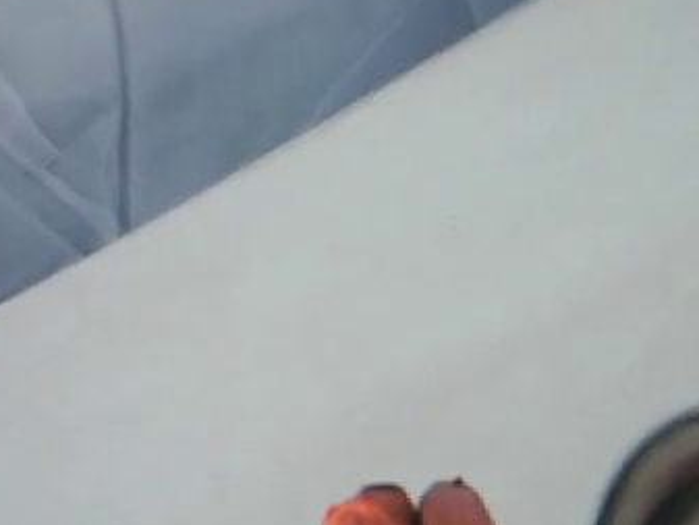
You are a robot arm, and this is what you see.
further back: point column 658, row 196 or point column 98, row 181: point column 98, row 181
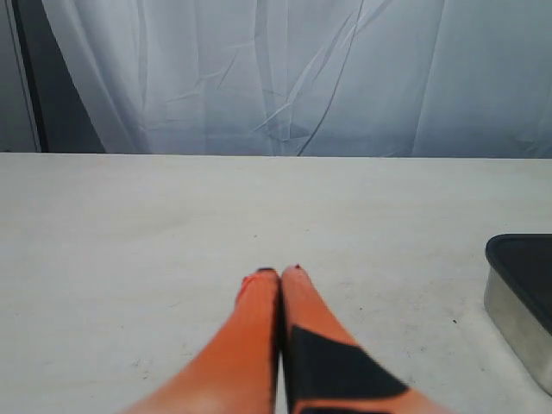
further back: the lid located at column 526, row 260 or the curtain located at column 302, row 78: curtain
